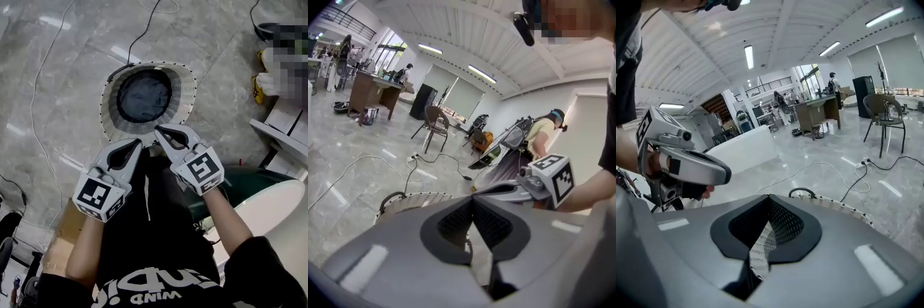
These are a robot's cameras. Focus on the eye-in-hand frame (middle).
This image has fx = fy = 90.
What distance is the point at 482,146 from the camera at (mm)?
2555 mm from the camera.
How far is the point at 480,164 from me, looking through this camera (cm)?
It's about 89.5 cm away.
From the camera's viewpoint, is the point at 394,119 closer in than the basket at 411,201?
nope
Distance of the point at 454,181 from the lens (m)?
It's about 1.191 m away.
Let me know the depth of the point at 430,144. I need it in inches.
66.0 in from the camera.
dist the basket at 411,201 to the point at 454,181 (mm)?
Approximately 848 mm.
